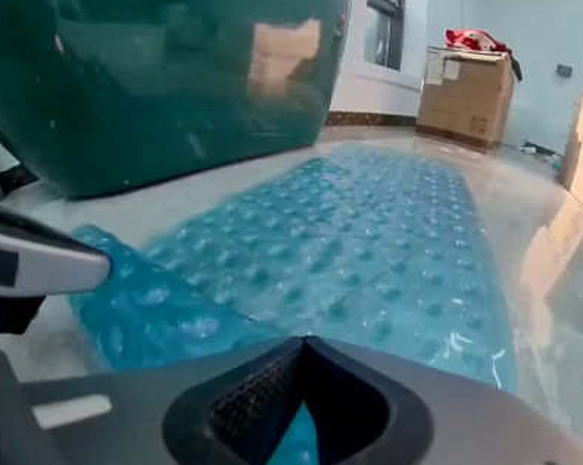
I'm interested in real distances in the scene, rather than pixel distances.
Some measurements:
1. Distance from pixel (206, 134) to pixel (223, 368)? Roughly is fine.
0.49 metres
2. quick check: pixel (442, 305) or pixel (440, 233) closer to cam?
pixel (442, 305)
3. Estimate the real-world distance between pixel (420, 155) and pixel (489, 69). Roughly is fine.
0.76 metres
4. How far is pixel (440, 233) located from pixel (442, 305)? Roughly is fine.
0.14 metres
